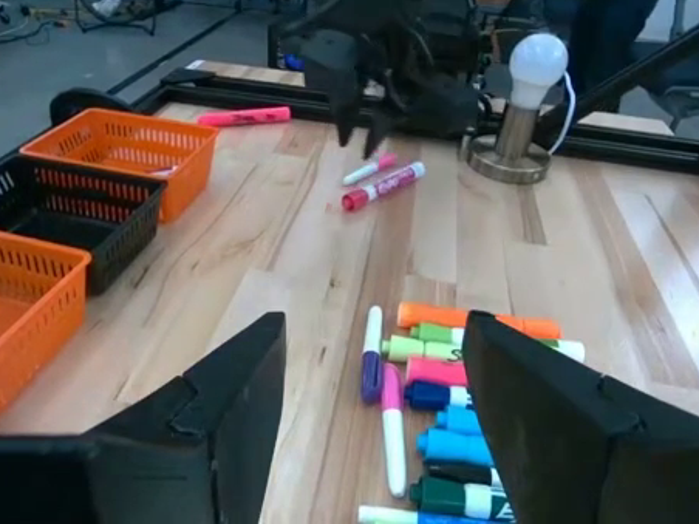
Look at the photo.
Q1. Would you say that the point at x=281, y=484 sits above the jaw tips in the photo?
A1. no

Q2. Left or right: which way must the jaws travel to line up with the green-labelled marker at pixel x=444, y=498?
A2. right

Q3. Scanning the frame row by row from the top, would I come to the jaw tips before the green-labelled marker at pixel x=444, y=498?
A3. yes

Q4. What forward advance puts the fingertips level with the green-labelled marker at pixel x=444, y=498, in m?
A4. 0.107 m

